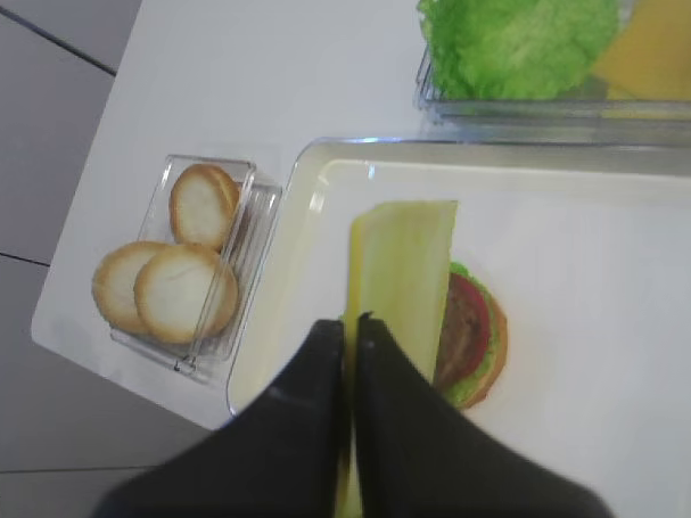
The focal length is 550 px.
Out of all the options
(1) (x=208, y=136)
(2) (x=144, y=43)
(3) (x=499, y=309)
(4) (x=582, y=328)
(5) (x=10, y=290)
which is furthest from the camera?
(5) (x=10, y=290)

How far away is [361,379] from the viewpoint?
0.099 m

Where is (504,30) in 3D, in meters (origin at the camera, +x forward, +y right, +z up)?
(0.388, 0.112, 0.161)

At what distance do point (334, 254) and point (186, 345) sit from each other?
16.4cm

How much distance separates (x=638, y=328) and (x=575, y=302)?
38 mm

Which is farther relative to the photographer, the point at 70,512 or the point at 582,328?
the point at 70,512

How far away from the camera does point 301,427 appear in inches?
2.93

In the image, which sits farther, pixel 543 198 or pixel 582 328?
pixel 543 198

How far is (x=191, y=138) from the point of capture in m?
0.650

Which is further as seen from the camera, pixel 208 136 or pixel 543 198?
pixel 208 136

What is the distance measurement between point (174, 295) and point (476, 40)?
1.097ft

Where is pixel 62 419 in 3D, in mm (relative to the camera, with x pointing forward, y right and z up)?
(1160, -580, -328)

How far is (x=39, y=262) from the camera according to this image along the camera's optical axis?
103.1 cm

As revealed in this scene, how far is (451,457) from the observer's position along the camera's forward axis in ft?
0.216

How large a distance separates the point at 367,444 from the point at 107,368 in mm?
607

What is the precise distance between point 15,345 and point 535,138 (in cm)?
102.7

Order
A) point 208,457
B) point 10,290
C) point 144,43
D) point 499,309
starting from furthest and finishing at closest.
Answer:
point 10,290 > point 144,43 > point 499,309 > point 208,457

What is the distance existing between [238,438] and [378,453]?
0.058ft

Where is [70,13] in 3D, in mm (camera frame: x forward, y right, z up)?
(931, -460, 411)

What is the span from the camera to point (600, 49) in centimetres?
35.9

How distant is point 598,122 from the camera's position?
0.337 m

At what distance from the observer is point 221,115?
62.8 centimetres

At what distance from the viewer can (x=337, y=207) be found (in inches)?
19.29
